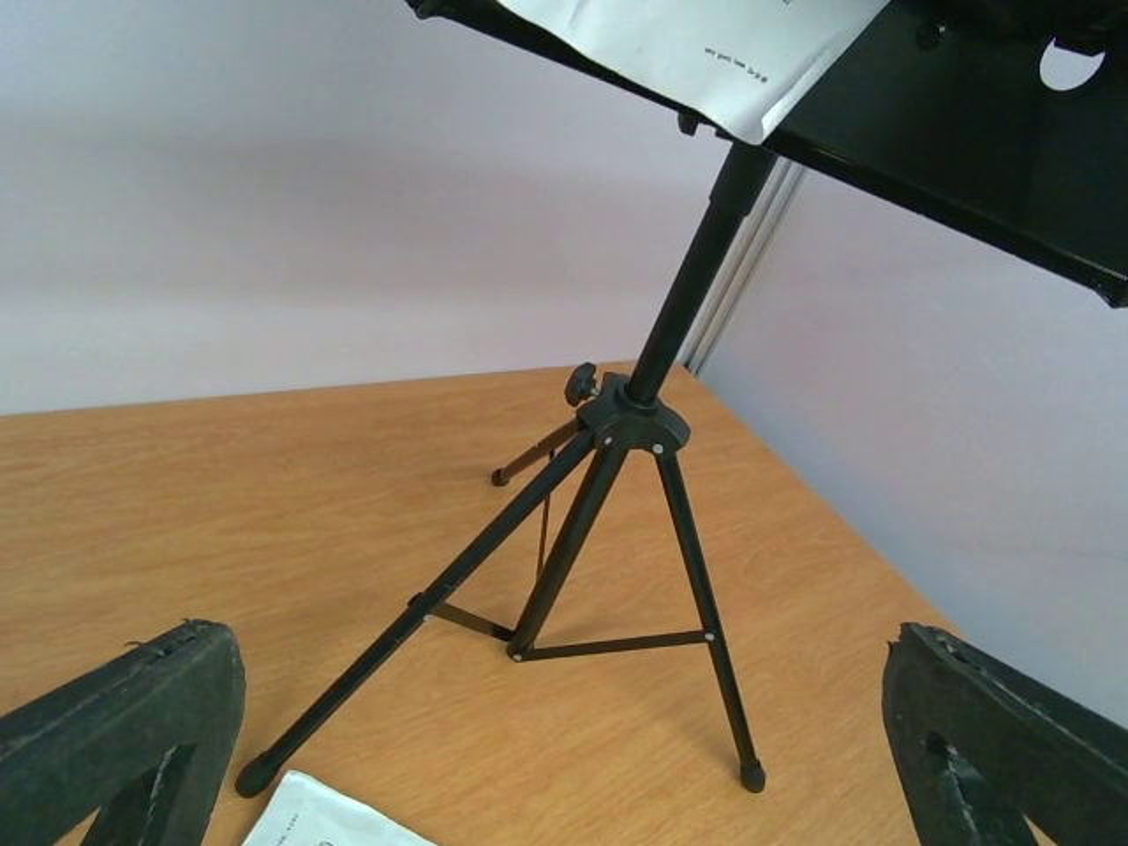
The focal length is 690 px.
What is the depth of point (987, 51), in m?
0.240
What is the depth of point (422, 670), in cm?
51.9
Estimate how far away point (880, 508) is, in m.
0.857
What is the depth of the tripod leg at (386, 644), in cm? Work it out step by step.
True size ≈ 30.1 cm
Opposite edges: (240, 791), (593, 439)
Size in the image = sqrt((593 - 240)^2 + (791 - 439)^2) = 499 px
Depth = focal length * true size / size in the image = 690 * 30.1 / 499 = 41.6 cm
